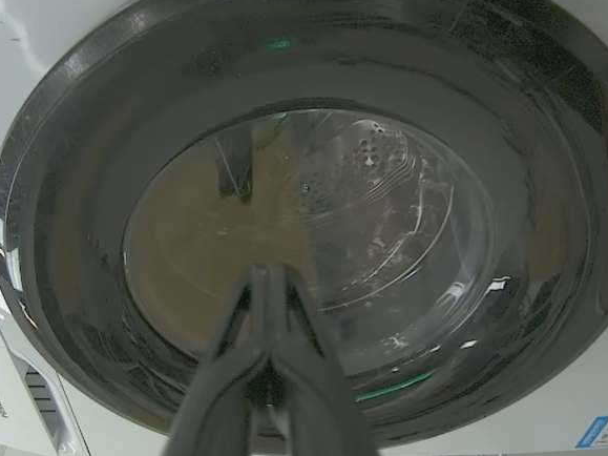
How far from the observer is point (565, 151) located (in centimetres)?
35.7

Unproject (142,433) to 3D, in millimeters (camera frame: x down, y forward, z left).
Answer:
(229, 560, 181)

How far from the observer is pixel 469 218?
1.408 feet

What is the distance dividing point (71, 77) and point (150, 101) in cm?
4.9

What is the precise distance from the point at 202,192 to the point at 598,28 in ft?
0.964

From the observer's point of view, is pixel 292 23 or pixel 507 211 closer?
pixel 292 23

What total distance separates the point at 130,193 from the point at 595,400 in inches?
21.22

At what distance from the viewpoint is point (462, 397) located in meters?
0.523

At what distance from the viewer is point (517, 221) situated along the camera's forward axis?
1.336 feet

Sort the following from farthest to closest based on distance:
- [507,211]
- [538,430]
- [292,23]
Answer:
1. [538,430]
2. [507,211]
3. [292,23]

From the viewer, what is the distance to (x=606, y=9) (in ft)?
1.125

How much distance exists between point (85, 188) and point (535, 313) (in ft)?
1.233

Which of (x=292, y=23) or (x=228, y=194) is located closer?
(x=292, y=23)

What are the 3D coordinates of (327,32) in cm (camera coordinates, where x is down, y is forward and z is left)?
(-10.8, 29.3, -1.2)

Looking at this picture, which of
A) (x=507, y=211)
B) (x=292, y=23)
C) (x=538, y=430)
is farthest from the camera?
(x=538, y=430)

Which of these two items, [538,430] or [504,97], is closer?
[504,97]

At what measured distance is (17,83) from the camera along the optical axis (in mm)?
344

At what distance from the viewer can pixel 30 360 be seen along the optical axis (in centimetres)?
49.6

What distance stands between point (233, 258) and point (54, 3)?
0.248 meters

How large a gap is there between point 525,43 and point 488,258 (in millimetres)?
193

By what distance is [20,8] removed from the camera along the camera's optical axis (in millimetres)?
316

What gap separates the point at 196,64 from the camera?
30.4 cm

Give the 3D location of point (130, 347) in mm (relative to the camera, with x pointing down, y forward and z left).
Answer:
(108, 459, 158)
